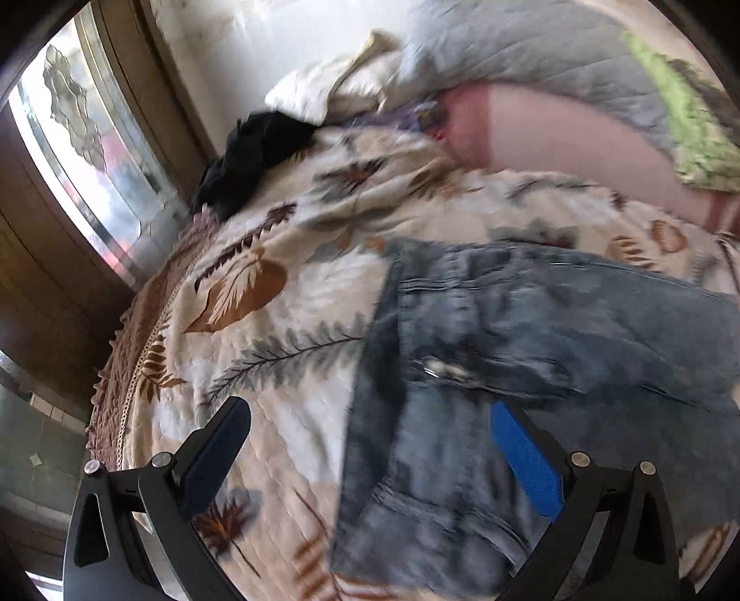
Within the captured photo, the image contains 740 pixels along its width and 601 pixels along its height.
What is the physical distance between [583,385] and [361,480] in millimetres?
209

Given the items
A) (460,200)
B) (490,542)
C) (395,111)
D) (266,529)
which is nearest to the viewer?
(490,542)

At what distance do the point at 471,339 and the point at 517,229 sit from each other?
21.3 cm

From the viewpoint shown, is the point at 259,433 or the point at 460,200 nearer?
the point at 259,433

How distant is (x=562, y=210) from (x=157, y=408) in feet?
2.13

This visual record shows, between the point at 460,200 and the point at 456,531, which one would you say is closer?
the point at 456,531

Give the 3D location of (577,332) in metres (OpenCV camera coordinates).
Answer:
(0.194, 0.013, 0.212)

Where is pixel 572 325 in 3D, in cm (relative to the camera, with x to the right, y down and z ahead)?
(19.3, 0.7, 21.9)

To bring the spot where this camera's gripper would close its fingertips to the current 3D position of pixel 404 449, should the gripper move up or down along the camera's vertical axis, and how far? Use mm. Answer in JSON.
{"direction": "down", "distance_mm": 67}

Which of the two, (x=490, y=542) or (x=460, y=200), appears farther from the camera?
(x=460, y=200)

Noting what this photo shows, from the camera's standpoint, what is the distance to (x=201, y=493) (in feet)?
0.21

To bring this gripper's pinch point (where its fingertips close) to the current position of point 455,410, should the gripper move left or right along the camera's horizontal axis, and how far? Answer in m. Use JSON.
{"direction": "right", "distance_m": 0.068}

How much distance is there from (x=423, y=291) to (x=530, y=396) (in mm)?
148

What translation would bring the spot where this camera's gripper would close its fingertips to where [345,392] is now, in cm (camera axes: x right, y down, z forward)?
(-2.1, 3.3, 12.3)

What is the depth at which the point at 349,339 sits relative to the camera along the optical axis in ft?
0.94

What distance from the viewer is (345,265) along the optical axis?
1.129 feet

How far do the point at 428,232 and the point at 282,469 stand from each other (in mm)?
331

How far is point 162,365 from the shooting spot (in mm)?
303

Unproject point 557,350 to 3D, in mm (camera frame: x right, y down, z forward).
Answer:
(169, 29, 213)

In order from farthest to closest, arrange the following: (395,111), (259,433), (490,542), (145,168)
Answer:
(145,168)
(395,111)
(259,433)
(490,542)

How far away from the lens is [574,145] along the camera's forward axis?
362mm

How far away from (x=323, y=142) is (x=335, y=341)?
47.7cm

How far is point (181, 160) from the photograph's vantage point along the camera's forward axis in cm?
72.6

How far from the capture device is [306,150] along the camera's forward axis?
0.54 metres

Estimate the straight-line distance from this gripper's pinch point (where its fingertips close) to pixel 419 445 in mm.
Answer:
100

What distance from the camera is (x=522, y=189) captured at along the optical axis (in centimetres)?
40.1

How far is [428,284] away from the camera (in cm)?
29.3
